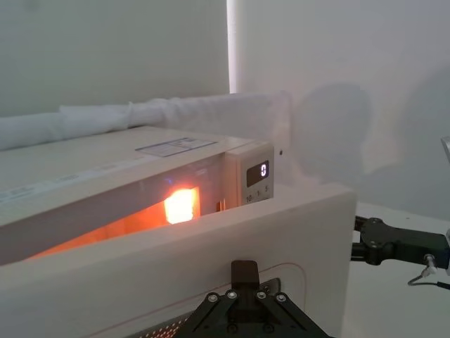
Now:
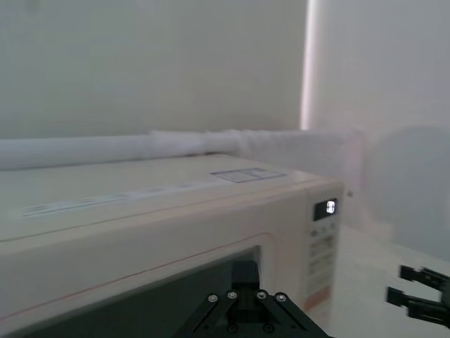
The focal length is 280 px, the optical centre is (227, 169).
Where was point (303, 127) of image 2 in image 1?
[231, 91]
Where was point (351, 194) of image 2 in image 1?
[282, 152]
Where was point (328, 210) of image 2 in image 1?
[262, 174]
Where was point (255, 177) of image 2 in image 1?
[184, 148]
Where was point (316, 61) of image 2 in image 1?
[237, 20]
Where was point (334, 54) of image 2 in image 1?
[255, 12]
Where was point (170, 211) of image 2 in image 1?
[86, 201]
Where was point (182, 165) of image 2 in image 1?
[102, 144]
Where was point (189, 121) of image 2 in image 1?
[106, 93]
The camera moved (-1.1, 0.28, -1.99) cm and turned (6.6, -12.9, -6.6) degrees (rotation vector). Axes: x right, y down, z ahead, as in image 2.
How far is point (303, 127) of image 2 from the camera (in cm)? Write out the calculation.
Same point in image 1: (231, 91)
Lens distortion: small
With the camera's turn undone = (231, 91) rotated by (-6.6, 12.9, 6.6) degrees = (302, 128)
Parallax in x = 302 − 303 = -1 px, too small to triangulate
Depth by eye ≈ 106.8 cm
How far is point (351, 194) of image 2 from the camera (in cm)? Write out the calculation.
Same point in image 1: (282, 152)
Lens distortion: small
With the camera's turn undone = (282, 152) rotated by (-6.6, 12.9, 6.6) degrees = (352, 195)
Parallax in x = 352 − 351 = 1 px, too small to triangulate
Depth by eye ≈ 96.0 cm
